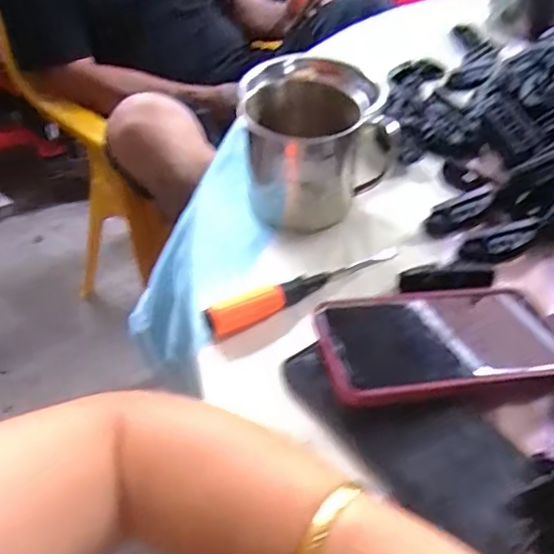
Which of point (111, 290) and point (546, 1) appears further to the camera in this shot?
point (111, 290)

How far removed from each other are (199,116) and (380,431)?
67.4cm

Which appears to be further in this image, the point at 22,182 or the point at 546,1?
the point at 22,182

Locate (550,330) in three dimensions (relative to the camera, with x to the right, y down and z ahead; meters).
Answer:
(0.188, 0.037, 0.405)

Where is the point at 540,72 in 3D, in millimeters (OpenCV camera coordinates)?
(258, -200, 577)

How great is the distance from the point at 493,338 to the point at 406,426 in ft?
0.312

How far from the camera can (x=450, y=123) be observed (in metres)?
0.569

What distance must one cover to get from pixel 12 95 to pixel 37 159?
20.6cm

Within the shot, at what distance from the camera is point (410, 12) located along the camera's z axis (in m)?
0.818

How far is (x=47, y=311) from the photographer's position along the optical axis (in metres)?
1.471

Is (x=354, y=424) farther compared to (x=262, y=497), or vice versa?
(x=354, y=424)

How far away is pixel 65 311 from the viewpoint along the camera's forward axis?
146.7 centimetres

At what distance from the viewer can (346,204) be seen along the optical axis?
0.485 meters

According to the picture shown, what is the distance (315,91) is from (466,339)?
23.0 cm

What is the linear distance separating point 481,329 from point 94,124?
80.5 centimetres

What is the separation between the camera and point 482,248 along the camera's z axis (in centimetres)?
44.3

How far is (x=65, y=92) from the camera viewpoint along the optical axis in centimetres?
109.3

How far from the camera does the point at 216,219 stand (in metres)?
0.515

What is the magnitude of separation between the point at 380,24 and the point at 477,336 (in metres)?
0.561

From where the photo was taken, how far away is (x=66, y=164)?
1810mm

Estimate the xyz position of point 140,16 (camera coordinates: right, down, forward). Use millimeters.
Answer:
(-276, -525, 1188)

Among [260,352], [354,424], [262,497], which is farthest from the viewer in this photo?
[260,352]

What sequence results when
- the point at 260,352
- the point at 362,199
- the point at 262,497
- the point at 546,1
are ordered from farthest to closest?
1. the point at 546,1
2. the point at 362,199
3. the point at 260,352
4. the point at 262,497
